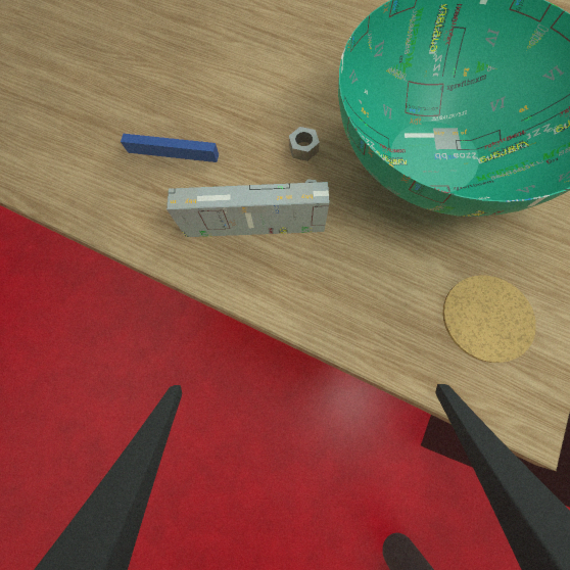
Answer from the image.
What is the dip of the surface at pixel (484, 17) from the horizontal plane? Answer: 75°
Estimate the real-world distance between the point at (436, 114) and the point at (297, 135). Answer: 17.2 centimetres
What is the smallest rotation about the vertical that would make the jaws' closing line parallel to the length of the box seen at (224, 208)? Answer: 1°
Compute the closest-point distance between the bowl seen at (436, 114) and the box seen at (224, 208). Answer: 3.6 centimetres
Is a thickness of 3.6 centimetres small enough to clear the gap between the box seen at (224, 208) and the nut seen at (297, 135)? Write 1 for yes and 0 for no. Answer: 1
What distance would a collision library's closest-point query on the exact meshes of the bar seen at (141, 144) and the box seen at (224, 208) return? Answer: 7.5 centimetres
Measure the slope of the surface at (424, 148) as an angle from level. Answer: 0°
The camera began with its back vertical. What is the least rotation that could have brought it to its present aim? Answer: 72°
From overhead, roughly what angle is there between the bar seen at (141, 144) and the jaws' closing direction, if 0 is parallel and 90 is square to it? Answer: 9°
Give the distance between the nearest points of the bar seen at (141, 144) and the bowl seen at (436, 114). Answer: 14.8 centimetres
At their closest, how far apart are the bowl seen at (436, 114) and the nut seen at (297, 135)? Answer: 4.5 centimetres
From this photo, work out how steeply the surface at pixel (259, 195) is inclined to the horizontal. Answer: 0°
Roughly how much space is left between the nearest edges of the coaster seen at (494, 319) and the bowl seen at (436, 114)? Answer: 6.5 centimetres
